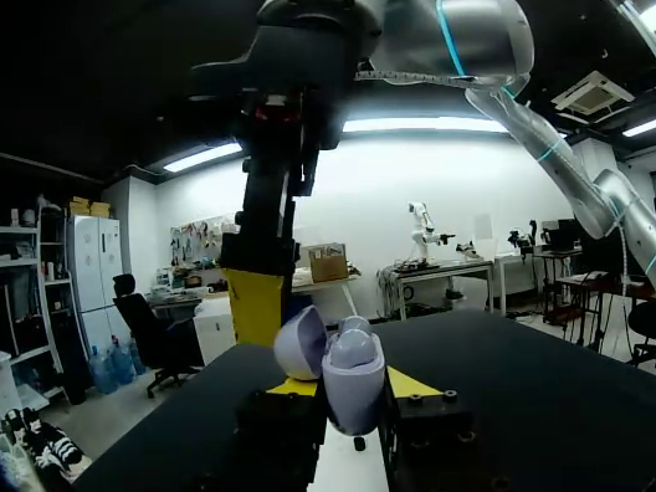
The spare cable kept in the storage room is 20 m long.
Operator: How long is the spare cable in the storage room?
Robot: The spare cable is 20 m long.
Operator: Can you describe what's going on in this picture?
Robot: A gripper with yellow pads is close to a small pale lavender object on a dark tabletop, with a large robot arm reaching in from above. Behind it is a workshop or lab with white walls, a dark ceiling, desks, shelves and another white robot arm.
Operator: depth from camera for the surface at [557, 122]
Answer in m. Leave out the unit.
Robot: 2.43
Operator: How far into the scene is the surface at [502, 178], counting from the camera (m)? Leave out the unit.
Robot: 2.94
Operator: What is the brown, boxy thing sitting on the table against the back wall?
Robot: A cardboard box
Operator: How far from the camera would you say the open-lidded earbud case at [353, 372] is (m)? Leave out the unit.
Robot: 0.08
